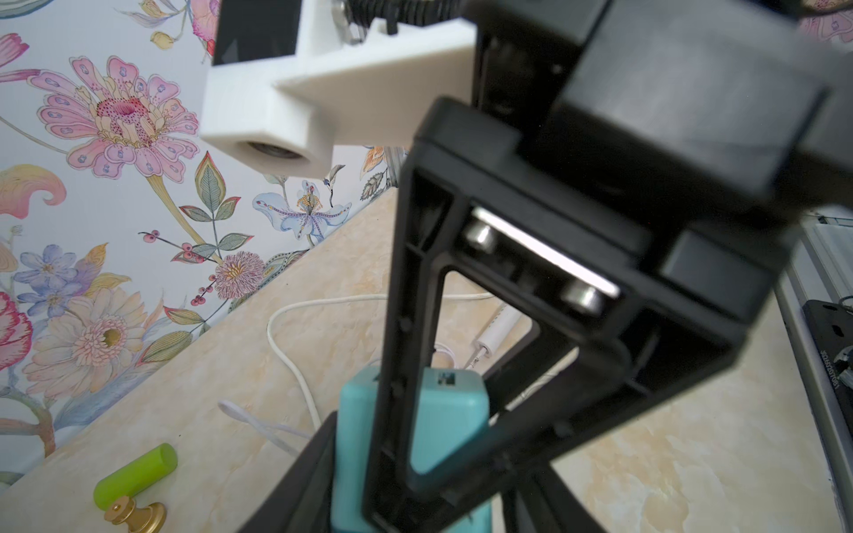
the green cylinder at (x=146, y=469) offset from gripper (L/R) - 28.0 centimetres to the left
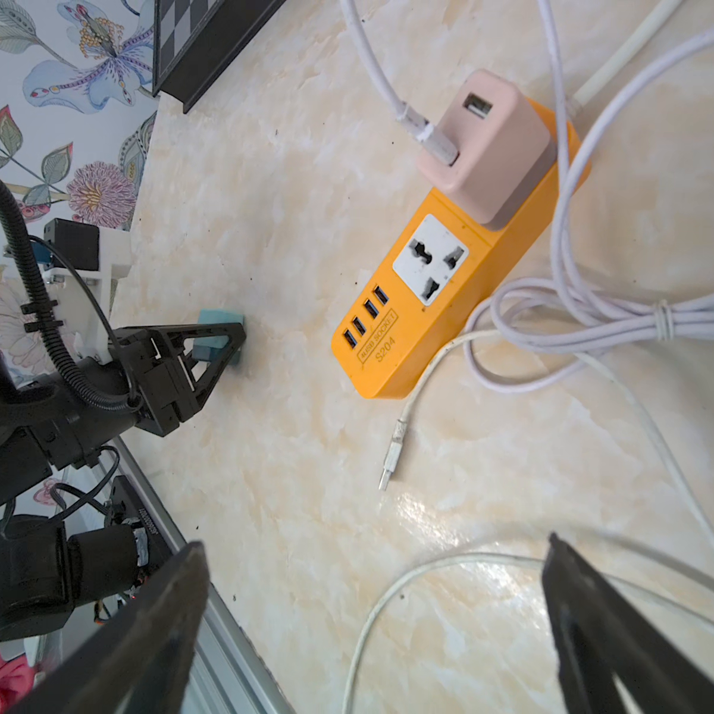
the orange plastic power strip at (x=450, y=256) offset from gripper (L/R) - 3.6 centimetres to the right
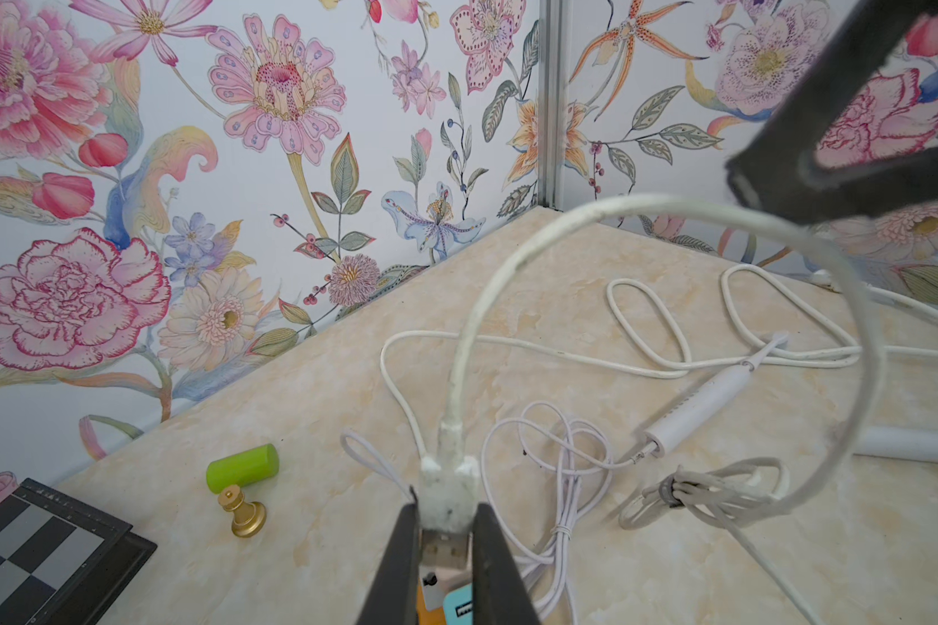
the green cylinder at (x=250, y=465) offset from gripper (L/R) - 19.0 centimetres to the left
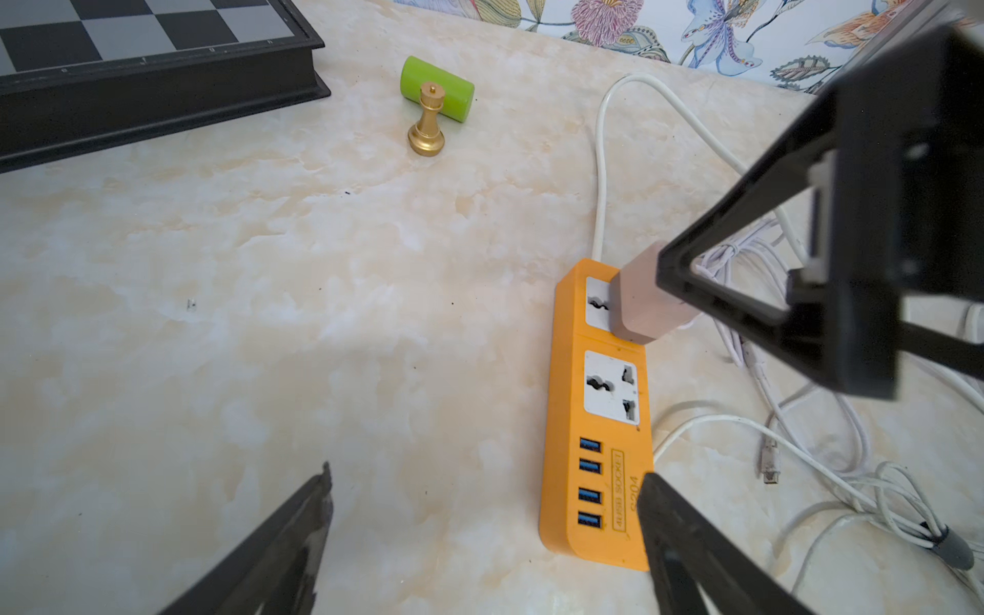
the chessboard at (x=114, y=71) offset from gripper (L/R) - 21.2 centimetres to the left
